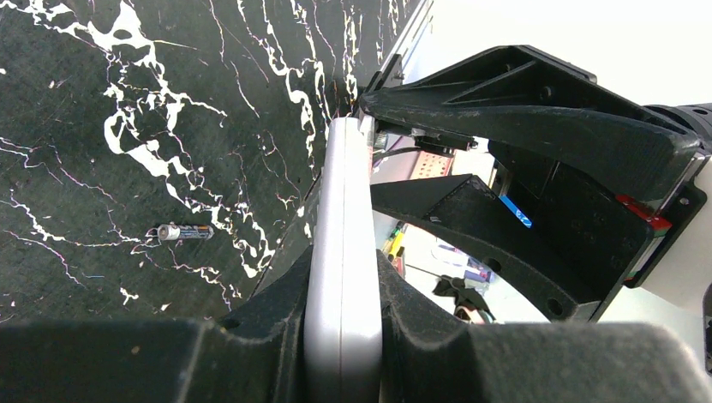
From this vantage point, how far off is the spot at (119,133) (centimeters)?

19.3

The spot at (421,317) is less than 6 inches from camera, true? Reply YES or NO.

YES.

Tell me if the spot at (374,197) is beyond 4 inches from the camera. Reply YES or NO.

YES.

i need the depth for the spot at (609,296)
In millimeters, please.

153

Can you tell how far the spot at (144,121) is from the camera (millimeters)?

205

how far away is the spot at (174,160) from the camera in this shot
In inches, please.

9.1

